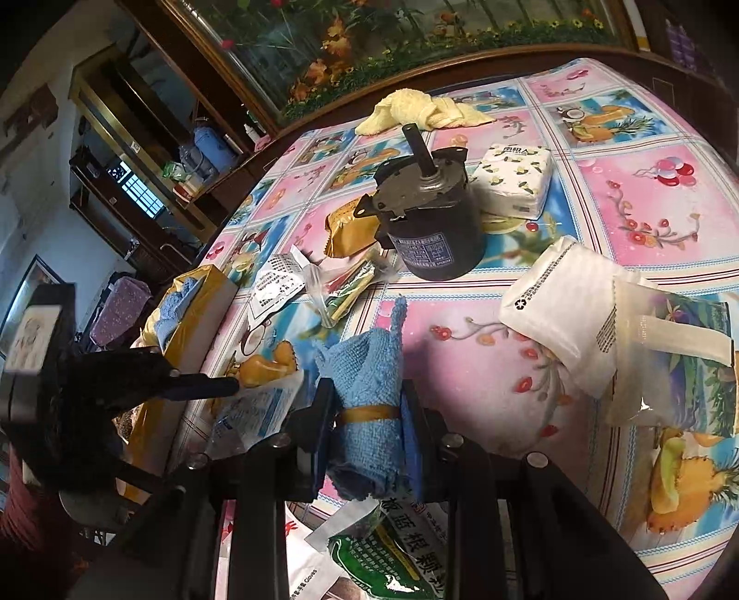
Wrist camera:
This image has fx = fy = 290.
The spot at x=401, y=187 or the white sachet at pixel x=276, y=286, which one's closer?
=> The spot at x=401, y=187, it seems.
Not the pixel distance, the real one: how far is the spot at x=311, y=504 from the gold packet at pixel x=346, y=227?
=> Around 184 millimeters.
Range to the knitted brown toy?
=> I'd need a view that shows the knitted brown toy, and this one doesn't.
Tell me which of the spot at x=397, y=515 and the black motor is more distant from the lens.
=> The black motor sits farther back.
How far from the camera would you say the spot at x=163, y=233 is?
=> Roughly 2962 millimeters.
